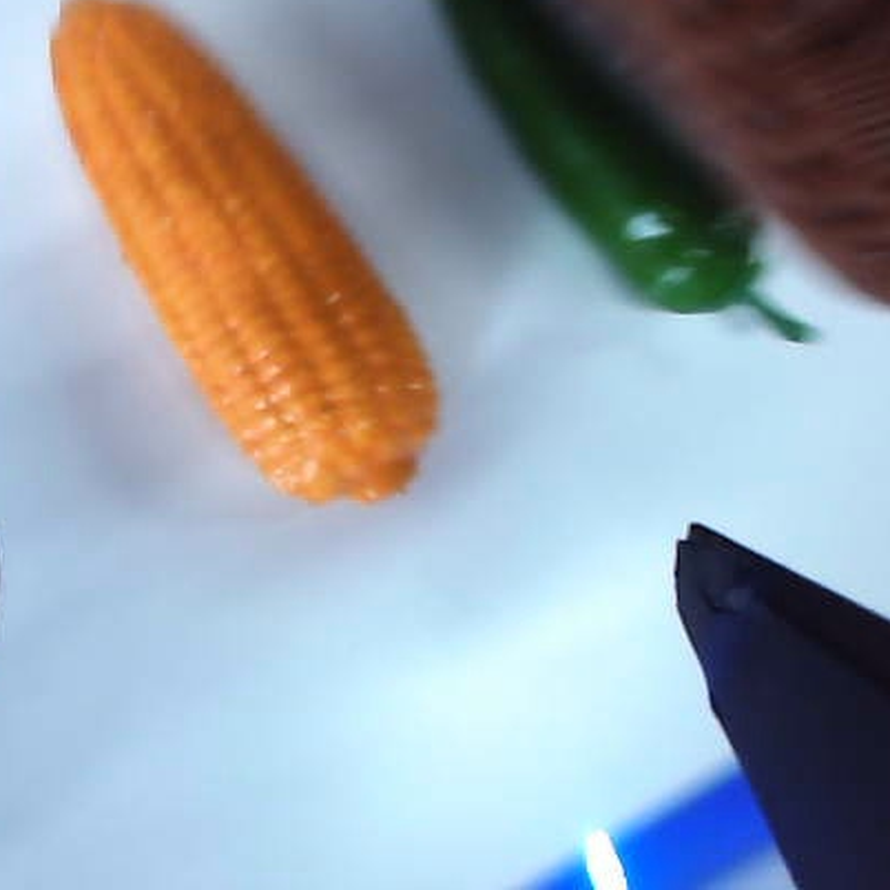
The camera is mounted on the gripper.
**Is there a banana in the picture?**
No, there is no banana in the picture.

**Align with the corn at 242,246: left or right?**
left

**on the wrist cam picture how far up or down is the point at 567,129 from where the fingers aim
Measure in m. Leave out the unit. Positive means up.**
+0.040

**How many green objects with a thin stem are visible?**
Just one.

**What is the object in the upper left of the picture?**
It is an orange-yellow ear of corn.

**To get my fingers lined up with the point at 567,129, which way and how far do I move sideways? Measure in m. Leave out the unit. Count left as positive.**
-0.053

